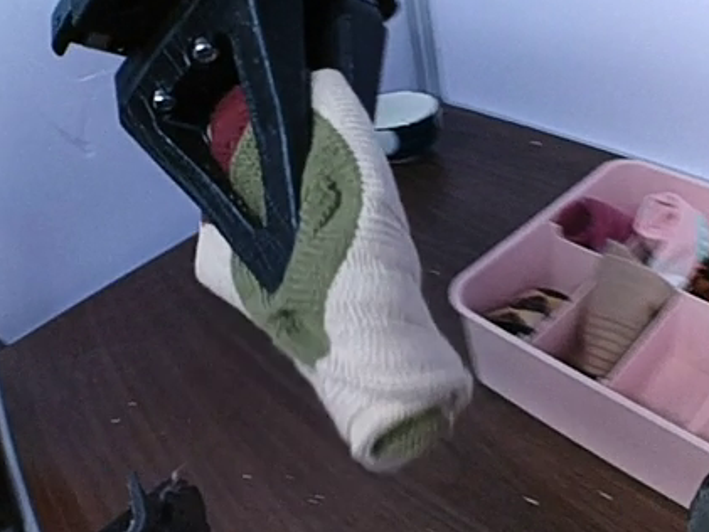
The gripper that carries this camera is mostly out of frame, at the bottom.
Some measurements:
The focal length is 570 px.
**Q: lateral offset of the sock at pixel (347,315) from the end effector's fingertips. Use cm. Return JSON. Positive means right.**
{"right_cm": -1.8}

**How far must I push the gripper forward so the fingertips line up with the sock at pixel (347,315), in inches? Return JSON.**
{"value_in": 1.0}

